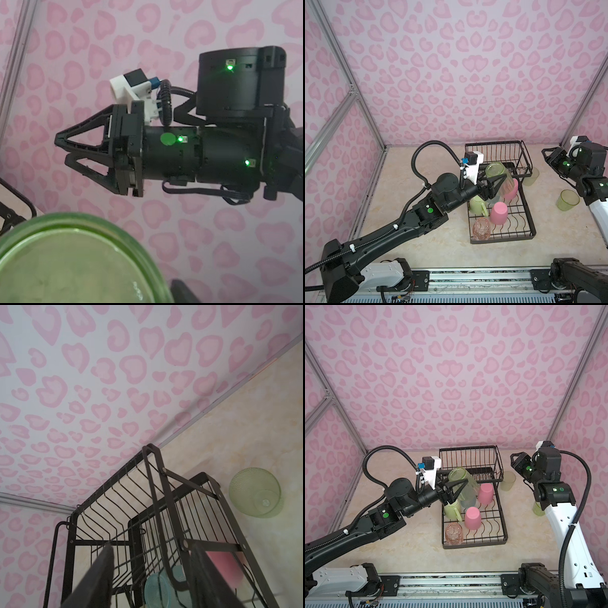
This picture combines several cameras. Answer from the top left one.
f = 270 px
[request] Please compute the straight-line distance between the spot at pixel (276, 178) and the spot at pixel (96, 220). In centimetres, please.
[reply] About 22.2 centimetres, straight-line.
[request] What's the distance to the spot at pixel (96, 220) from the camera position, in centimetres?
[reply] Roughly 9.0 centimetres from the viewpoint.
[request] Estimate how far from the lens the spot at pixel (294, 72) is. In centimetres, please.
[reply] 60.6 centimetres.
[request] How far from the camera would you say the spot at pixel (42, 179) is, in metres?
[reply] Depth: 0.775 metres.
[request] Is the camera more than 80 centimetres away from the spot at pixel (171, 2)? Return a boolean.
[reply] false
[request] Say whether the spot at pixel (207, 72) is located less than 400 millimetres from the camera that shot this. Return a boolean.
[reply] true
